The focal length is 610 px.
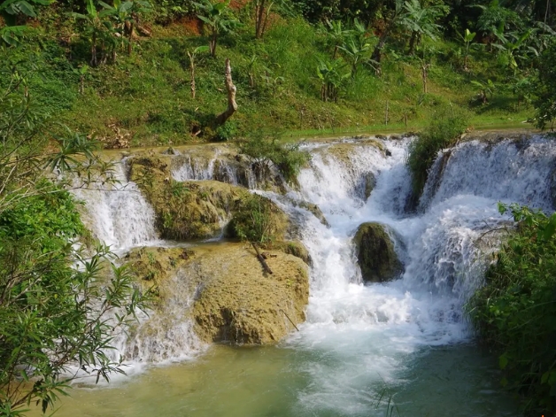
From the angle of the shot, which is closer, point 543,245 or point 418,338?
point 543,245

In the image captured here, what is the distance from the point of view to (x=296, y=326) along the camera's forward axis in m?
9.95

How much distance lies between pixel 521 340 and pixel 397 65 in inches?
893

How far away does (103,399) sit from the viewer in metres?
7.60

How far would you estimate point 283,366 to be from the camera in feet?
27.8

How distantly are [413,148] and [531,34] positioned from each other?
653 inches

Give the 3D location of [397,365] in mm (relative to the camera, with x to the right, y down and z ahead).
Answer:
(1630, 2142, 8379)

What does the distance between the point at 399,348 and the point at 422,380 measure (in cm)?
124

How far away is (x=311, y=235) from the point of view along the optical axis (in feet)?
39.1

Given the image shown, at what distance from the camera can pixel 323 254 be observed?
38.1ft

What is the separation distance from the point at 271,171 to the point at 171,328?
5.56 metres

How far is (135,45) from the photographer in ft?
69.1

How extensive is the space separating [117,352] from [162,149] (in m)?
7.20

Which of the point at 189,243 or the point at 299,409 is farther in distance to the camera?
the point at 189,243

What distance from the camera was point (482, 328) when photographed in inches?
346

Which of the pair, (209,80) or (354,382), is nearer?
(354,382)

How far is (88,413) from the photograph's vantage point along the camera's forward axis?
7.26m

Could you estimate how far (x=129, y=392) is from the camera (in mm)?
7811

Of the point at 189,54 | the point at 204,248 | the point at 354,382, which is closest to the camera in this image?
the point at 354,382

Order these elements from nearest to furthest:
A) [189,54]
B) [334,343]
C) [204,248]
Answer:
[334,343], [204,248], [189,54]

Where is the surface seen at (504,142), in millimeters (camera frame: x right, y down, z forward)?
(4970, -1440, 13365)

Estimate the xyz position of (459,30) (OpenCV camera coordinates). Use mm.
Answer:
(9305, -9100, 31070)

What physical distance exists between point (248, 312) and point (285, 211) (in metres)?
3.17
